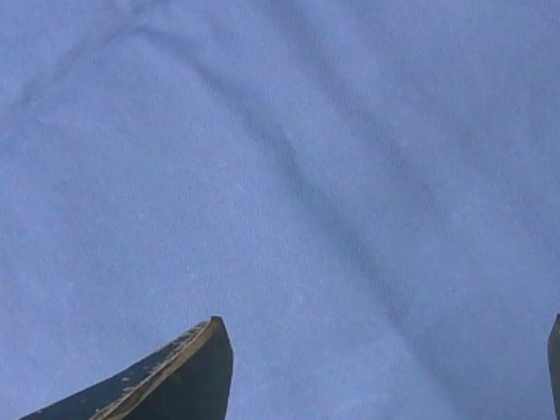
Query: Range to the point at (316, 139)?
Result: 24.7 cm
Query: Quick check: how far is the point at (250, 2) from the point at (221, 128)?
Result: 4.7 cm
Query: How far back from the lens is the point at (187, 356)?
Result: 12.1 cm
